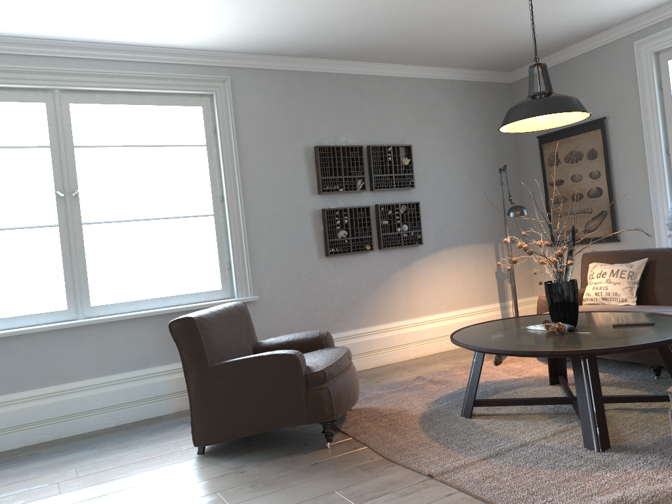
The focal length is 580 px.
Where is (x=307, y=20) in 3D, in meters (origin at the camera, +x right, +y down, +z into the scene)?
(-0.20, -1.64, 4.18)

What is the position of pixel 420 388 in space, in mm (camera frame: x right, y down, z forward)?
(603, 1006, 4162)

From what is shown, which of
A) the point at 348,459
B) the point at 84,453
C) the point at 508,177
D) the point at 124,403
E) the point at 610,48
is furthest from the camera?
the point at 508,177

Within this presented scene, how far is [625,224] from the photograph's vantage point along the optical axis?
522 cm

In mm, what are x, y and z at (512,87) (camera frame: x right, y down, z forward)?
(1885, -1718, 6225)

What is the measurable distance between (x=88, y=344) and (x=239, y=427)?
1550 millimetres

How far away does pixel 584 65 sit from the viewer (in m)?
5.43

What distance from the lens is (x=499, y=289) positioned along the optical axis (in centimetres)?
599

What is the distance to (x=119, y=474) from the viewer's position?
313cm

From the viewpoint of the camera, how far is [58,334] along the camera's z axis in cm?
403

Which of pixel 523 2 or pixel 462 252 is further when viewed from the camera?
pixel 462 252

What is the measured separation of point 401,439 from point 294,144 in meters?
2.73

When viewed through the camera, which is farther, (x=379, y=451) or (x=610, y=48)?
(x=610, y=48)

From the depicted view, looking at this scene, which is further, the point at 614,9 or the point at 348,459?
the point at 614,9

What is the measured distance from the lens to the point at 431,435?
3171 mm

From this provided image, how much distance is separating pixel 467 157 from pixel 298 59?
2.01 m

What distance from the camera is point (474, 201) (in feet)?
19.3

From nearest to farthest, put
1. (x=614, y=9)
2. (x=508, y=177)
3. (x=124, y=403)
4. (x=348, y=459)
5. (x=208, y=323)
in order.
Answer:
(x=348, y=459), (x=208, y=323), (x=124, y=403), (x=614, y=9), (x=508, y=177)

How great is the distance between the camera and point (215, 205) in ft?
15.3

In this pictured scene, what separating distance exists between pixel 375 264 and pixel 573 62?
271cm

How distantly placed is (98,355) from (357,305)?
216 cm

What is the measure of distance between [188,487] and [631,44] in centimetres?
489

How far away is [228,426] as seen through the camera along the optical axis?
3224 millimetres
